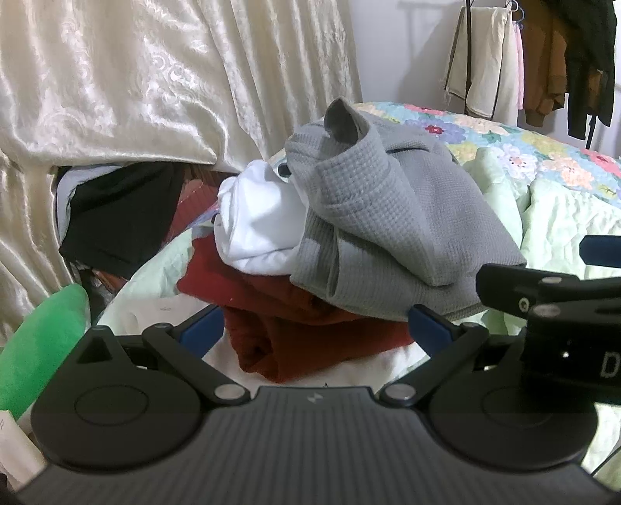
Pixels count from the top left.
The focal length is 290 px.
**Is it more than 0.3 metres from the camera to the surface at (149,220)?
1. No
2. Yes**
2.

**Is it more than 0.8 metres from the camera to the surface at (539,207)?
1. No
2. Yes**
1.

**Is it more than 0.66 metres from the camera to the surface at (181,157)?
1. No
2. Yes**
1.

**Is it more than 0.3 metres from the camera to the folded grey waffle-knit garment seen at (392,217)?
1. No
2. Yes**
1.

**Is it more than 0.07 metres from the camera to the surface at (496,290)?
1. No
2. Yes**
2.

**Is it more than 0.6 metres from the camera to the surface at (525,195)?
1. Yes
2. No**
2.

